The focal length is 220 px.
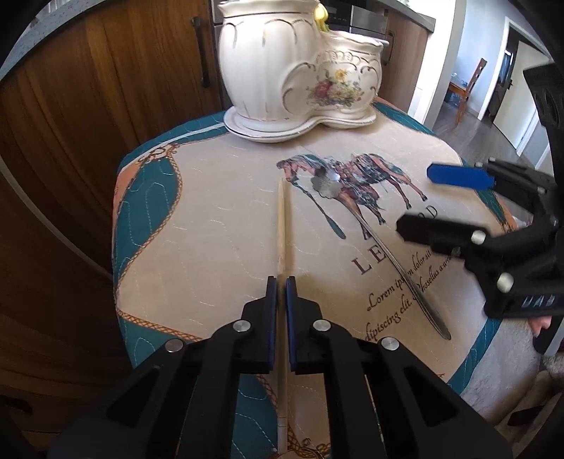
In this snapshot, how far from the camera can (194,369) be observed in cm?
6.3

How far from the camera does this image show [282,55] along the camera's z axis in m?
0.124

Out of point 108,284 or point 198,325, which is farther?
point 108,284

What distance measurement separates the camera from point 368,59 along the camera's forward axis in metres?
0.147

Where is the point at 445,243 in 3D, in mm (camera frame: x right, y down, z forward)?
(80, 5, 82)

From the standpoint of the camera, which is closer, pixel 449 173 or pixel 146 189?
pixel 449 173

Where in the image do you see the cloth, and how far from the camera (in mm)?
(212, 212), 165 mm

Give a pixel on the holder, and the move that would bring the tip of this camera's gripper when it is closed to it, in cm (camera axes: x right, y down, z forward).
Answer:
(293, 67), offset (1.1, -16.2, 0.3)

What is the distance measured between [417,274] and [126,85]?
18.42 inches

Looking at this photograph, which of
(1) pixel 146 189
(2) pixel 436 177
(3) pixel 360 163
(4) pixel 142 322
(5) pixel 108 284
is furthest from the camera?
(5) pixel 108 284

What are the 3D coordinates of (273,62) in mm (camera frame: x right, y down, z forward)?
(-5, -128, 128)

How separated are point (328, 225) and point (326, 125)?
0.467ft

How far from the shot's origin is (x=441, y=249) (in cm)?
8.5

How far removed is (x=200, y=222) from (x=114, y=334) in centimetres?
46.4

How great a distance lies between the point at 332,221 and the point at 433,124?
141.5cm

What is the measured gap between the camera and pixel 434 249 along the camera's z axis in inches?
3.50

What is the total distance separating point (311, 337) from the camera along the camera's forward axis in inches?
2.92

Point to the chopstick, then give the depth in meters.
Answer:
[281, 226], 0.156 meters

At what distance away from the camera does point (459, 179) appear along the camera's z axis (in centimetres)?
12.5

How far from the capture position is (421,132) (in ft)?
0.808
